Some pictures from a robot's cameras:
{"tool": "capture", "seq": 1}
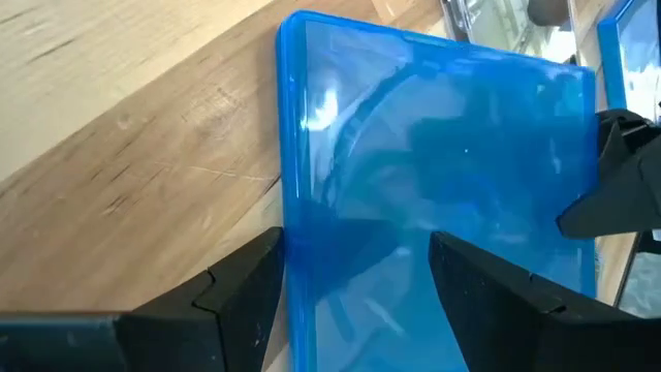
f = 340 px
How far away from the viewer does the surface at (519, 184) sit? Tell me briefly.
I'd say 156 mm.
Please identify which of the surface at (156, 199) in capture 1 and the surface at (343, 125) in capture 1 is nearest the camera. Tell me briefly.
The surface at (156, 199) in capture 1.
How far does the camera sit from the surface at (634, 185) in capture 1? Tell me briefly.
Roughly 141 mm from the viewpoint.
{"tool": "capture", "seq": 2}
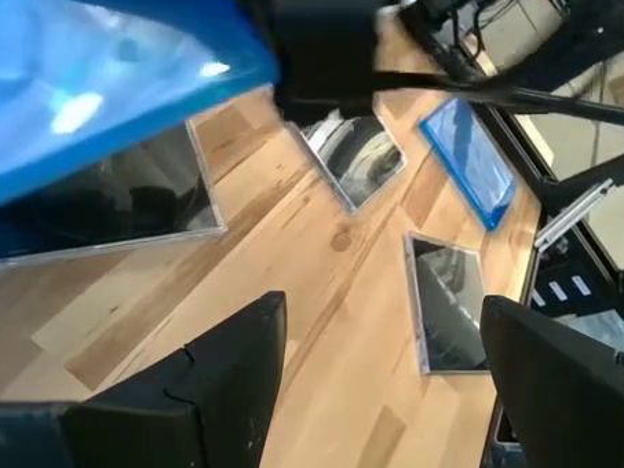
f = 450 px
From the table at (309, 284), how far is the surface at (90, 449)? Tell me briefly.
Around 339 mm, point to point.
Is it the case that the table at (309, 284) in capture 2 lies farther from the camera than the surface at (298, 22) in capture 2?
yes
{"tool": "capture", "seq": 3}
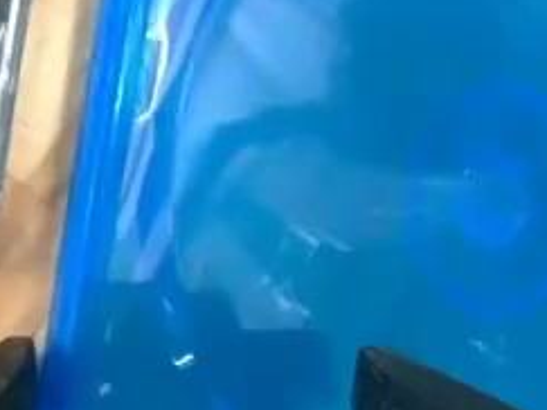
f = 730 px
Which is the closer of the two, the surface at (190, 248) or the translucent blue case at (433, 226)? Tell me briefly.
The surface at (190, 248) sits closer.
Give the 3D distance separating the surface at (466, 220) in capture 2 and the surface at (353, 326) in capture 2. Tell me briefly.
Just about 258 mm.
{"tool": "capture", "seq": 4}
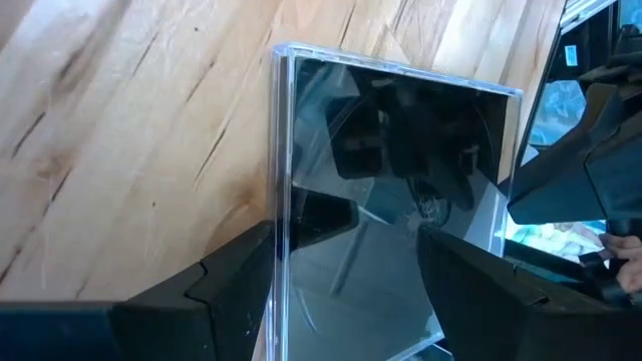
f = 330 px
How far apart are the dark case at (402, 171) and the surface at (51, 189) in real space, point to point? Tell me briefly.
Estimated: 121 mm.
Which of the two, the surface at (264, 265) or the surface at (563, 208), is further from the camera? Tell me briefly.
The surface at (563, 208) sits farther back.
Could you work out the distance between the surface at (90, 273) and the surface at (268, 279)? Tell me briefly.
Roughly 44 mm.
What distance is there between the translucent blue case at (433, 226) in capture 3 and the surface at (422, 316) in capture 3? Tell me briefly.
15 mm or so.
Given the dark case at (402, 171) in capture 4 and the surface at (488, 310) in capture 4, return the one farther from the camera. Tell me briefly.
The dark case at (402, 171) in capture 4 sits farther back.
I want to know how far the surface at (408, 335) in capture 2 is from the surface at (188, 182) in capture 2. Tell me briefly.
The distance is about 246 mm.
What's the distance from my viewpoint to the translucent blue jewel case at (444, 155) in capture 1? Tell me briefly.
Roughly 138 mm from the viewpoint.
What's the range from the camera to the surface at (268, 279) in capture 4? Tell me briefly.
96 mm.
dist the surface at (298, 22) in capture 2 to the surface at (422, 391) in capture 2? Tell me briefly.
Best guess: 355 mm.
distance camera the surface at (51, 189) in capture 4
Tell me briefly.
It's about 61 mm away.
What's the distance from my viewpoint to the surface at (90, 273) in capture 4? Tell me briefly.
It's 68 mm away.
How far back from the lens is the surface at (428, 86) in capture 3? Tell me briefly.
It's 123 mm away.
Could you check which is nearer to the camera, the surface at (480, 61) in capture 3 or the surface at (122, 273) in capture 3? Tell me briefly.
It's the surface at (122, 273) in capture 3.
